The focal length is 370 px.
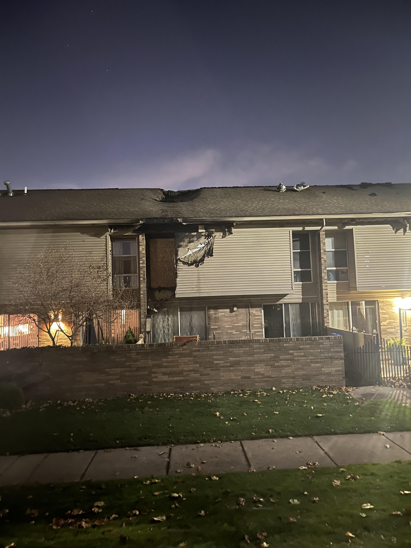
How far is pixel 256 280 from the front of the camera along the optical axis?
1650 cm

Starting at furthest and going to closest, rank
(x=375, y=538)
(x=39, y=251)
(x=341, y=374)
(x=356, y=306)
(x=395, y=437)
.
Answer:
1. (x=356, y=306)
2. (x=39, y=251)
3. (x=341, y=374)
4. (x=395, y=437)
5. (x=375, y=538)

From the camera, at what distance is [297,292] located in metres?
17.4

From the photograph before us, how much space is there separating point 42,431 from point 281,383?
680 cm

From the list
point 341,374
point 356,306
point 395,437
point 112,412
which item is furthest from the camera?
point 356,306

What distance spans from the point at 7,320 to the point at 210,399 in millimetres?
10260

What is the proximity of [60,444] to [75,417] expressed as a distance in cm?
149

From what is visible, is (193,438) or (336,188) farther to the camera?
(336,188)

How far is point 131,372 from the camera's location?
436 inches

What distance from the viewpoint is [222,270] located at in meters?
16.5

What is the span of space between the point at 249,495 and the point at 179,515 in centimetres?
110

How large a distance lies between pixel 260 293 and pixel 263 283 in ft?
1.52

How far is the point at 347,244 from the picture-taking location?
701 inches

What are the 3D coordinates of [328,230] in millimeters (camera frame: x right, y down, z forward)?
(5891, -2072, 17594)

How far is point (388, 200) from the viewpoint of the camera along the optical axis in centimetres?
1867

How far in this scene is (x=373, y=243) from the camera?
57.1 ft

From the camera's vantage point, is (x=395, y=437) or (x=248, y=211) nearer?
(x=395, y=437)

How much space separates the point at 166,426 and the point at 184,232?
9.65 metres

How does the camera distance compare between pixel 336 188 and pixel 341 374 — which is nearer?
pixel 341 374

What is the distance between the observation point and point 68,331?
631 inches

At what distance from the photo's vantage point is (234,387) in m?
11.3

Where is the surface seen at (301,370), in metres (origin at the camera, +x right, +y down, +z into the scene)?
(3.01, 3.01, 11.52)

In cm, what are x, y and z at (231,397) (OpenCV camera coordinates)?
(75, 357, 1064)
